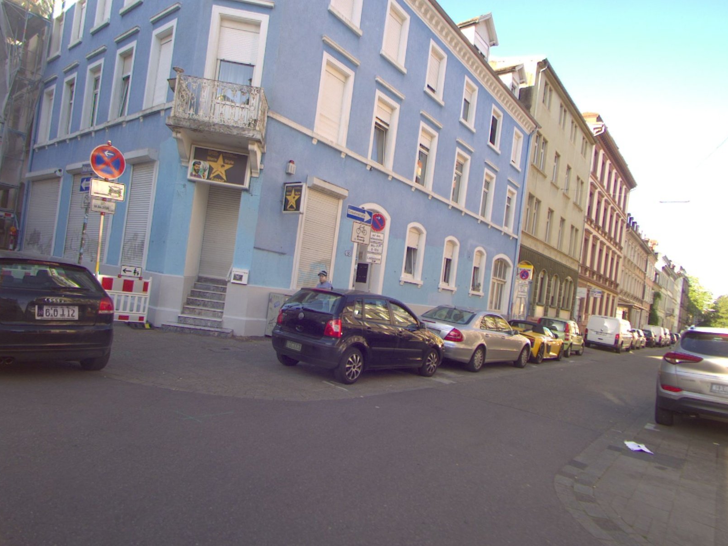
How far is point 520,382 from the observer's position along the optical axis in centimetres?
1035

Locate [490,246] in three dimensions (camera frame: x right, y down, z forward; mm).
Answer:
(5856, -1156, 20988)

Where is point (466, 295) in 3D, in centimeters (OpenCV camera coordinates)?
(439, 95, 1939)

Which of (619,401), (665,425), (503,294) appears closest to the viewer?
(665,425)

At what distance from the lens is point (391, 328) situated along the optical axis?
795 centimetres

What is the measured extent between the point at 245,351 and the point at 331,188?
5.00m

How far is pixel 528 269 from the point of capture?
23.3 metres

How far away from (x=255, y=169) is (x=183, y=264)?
8.86ft

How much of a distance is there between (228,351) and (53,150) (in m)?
12.6

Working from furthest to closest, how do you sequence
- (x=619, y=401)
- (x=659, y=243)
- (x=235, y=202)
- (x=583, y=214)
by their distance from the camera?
1. (x=659, y=243)
2. (x=583, y=214)
3. (x=235, y=202)
4. (x=619, y=401)

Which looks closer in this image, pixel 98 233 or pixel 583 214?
pixel 98 233

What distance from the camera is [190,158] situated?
10263 mm

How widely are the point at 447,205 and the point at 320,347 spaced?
11956 millimetres

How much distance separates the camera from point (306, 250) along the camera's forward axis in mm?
11860

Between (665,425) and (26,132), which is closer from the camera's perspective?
(665,425)

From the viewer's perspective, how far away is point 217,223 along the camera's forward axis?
457 inches

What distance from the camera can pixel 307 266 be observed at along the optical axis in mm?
11945

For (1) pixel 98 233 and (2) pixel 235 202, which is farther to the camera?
(1) pixel 98 233

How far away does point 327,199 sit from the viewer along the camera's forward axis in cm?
1231

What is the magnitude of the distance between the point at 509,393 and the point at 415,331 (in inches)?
84.3

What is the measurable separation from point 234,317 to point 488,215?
14.0 meters

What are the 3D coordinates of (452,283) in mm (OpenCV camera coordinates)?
(3627, 413, 18509)

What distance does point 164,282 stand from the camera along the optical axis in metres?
10.2
